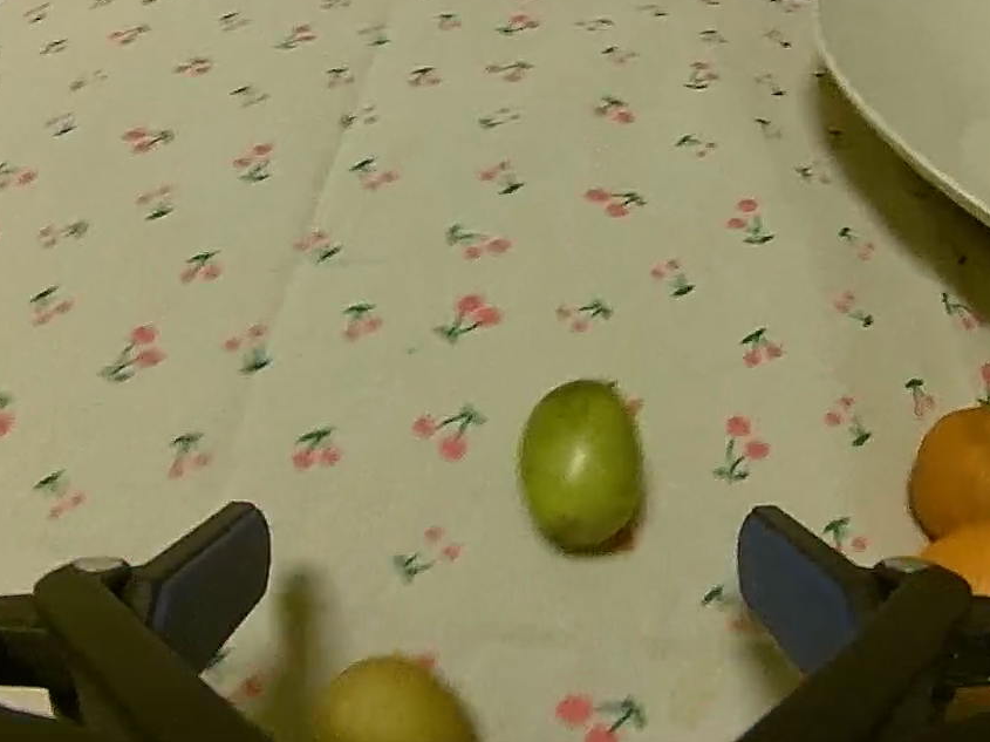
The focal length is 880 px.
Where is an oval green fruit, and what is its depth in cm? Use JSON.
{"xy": [581, 480], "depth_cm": 17.6}
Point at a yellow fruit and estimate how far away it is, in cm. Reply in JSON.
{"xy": [389, 708], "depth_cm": 13.8}
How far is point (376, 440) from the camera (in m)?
0.200
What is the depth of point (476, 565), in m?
0.181
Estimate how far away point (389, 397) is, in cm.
20.8
